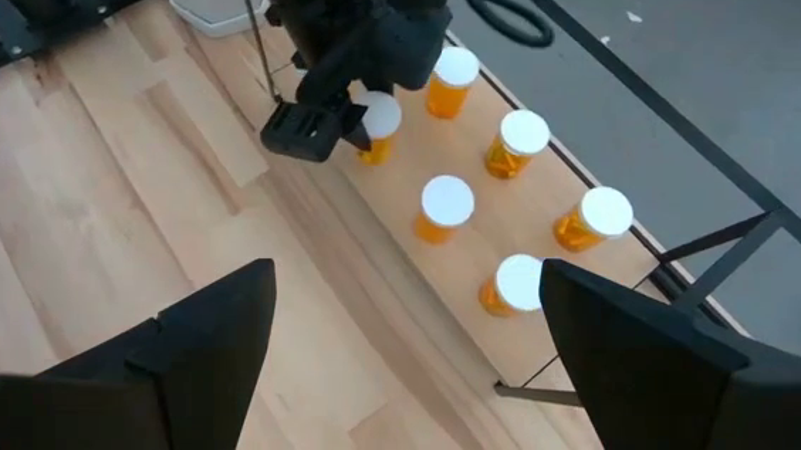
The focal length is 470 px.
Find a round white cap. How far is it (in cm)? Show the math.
Location: (523, 125)
Edges: (513, 111), (534, 153)
Apparent span = √((534 − 513)² + (153 − 111)²) = 47 px
Real span ≈ 4.4 cm
Distance = focal length × real span / apparent span = 470 × 4.4 / 47 = 44.0 cm
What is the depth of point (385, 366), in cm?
44.6
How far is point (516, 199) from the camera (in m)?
0.468
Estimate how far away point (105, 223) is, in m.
0.490
